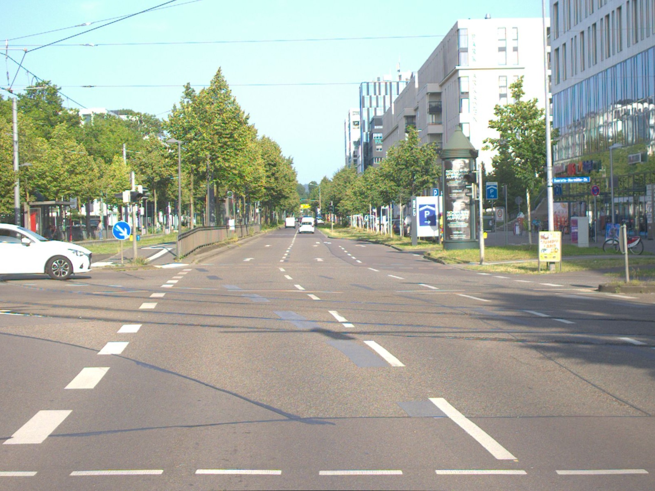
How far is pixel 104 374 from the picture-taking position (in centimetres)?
1324

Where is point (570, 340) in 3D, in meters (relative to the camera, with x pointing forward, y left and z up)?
(16.55, -2.87, -1.11)

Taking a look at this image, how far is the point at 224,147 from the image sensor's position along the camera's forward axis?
7434cm

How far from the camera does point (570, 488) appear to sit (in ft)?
26.2

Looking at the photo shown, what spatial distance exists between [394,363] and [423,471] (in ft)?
18.9

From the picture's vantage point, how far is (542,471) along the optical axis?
8331 mm

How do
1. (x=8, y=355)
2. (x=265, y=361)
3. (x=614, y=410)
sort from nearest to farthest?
(x=614, y=410)
(x=265, y=361)
(x=8, y=355)

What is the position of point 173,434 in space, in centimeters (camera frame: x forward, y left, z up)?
(972, 107, -130)

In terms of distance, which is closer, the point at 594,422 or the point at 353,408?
the point at 594,422

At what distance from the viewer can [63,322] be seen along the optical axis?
20017 millimetres

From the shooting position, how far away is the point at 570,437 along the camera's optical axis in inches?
373

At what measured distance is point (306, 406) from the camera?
11.1 m

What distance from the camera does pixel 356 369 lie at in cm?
1357

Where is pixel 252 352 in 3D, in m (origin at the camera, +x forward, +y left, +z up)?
(15.30, 0.82, -1.16)

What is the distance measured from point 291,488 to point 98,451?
1671 millimetres

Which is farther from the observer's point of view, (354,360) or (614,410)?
(354,360)

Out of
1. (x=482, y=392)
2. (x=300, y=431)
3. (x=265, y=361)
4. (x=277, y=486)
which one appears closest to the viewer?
(x=277, y=486)

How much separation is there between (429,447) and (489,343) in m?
7.13

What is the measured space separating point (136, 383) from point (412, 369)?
271 centimetres

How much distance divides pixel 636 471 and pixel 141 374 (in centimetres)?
597

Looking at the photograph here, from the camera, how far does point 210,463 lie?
8.51 meters

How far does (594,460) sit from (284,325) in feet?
35.3

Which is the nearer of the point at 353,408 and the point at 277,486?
the point at 277,486
